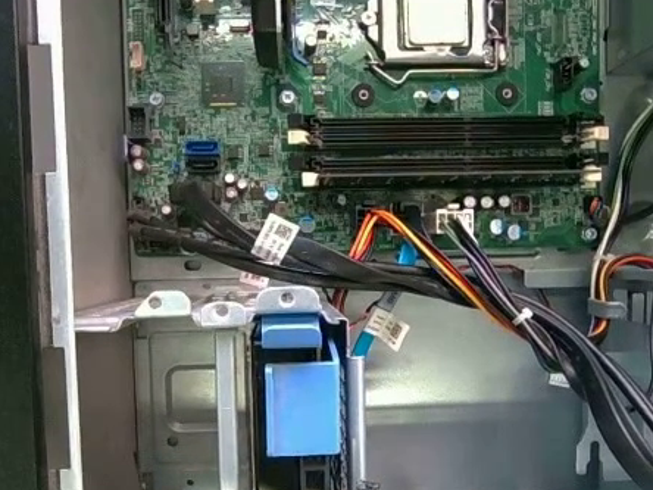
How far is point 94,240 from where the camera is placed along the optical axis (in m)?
0.231

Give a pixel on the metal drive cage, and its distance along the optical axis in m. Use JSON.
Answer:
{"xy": [186, 374], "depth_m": 0.306}

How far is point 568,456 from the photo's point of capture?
32.7 cm

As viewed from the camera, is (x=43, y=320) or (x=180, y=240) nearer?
(x=43, y=320)

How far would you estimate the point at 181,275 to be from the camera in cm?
30.3

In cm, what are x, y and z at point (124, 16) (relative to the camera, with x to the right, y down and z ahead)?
(-10.1, -11.4, 29.5)

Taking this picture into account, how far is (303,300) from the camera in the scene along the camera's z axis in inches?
6.22

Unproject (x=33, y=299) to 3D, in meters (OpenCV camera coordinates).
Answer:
(-0.072, 0.013, 0.138)

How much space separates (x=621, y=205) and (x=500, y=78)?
0.091 metres

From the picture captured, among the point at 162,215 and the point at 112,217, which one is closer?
the point at 112,217

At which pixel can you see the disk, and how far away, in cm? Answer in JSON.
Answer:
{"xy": [303, 406], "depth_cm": 15.9}

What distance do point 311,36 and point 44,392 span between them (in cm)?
22.3

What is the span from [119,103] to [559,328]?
0.229 metres

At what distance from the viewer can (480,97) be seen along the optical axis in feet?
1.014

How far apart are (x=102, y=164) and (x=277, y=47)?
0.293 ft

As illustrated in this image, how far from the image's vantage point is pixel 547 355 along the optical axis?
248mm

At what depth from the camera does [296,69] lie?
0.992ft

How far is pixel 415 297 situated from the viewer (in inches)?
12.63

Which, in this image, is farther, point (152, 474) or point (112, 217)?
point (152, 474)
